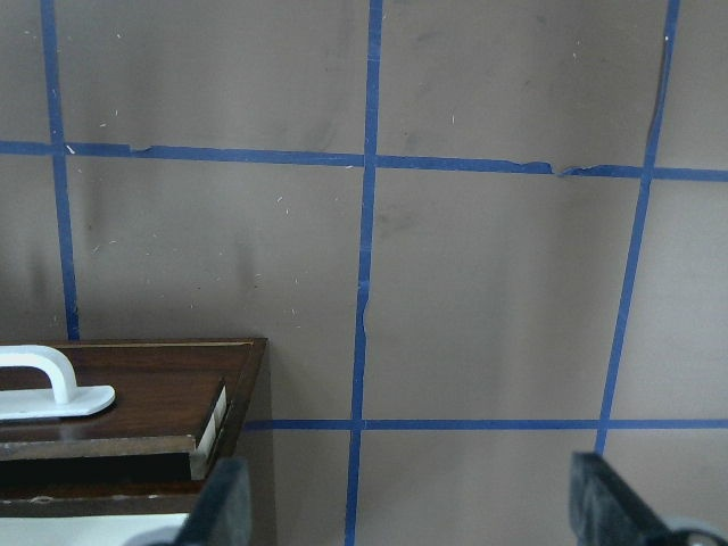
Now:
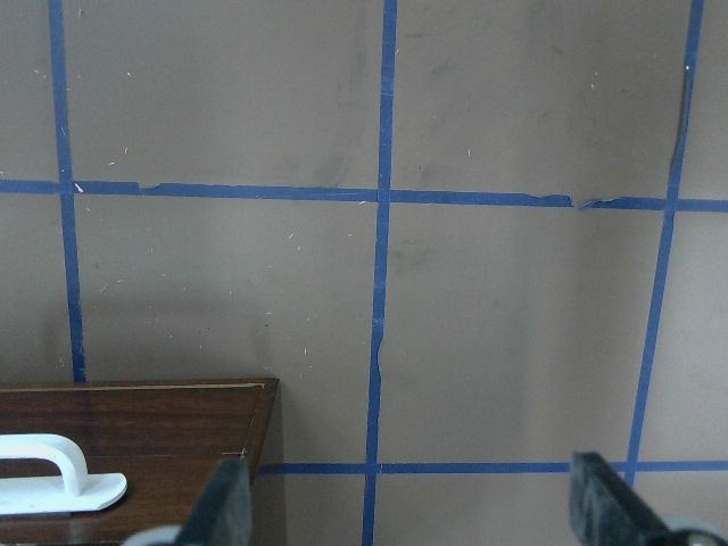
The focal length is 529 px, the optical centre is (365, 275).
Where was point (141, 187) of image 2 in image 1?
[132, 149]
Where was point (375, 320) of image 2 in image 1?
[361, 282]
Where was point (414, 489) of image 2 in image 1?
[397, 445]
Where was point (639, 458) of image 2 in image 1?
[612, 417]
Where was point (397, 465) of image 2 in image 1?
[381, 422]
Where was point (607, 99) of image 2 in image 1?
[588, 68]
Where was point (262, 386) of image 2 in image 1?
[250, 344]
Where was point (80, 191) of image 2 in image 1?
[71, 153]
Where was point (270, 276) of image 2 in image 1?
[258, 239]
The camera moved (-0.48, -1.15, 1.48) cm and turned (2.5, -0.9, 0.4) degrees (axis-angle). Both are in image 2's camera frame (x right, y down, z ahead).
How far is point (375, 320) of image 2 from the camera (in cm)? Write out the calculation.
Same point in image 1: (361, 282)
Lens distortion: small
Corrected for the turn = (361, 282) rotated by (-2.5, 0.9, -0.4) degrees = (369, 305)
Shift in y = 305 − 320 = -15 px
Pixels from centre = 305 − 275 = 30 px
Depth = (focal length × move down − pixels from centre × move ahead) / shift = (529 × (-1.15) − 30 × 1.48) / (-15) = (-608.35 − 44.4) / (-15) = -652.75 / (-15) = 43.5 cm
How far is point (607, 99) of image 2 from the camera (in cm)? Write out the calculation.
Same point in image 1: (588, 68)
Lens distortion: small
Corrected for the turn = (588, 68) rotated by (-2.5, 0.9, -0.4) degrees = (593, 91)
Shift in x = 593 − 607 = -14 px
Pixels from centre = 593 − 365 = 228 px
Depth = (focal length × move right − pixels from centre × move ahead) / shift = (529 × (-0.48) − 228 × 1.48) / (-14) = (-253.92 − 337.44) / (-14) = -591.36 / (-14) = 42.2 cm
